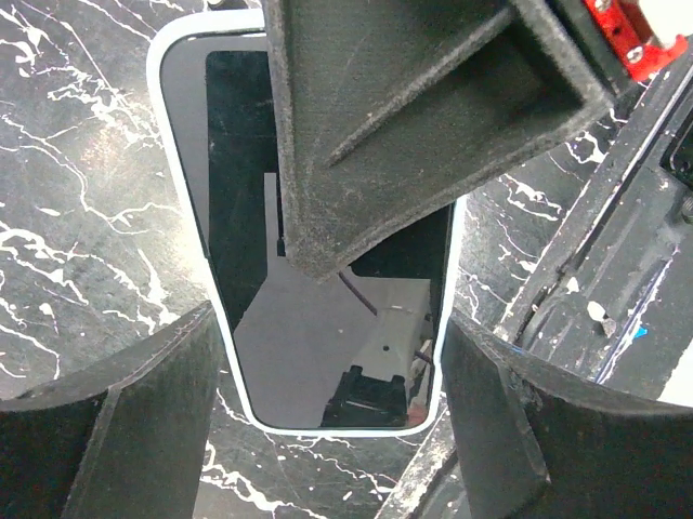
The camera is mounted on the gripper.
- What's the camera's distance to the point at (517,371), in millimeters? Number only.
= 87
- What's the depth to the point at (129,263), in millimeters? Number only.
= 265
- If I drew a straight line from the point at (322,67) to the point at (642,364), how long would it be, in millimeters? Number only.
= 371
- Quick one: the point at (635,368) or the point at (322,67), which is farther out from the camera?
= point at (635,368)
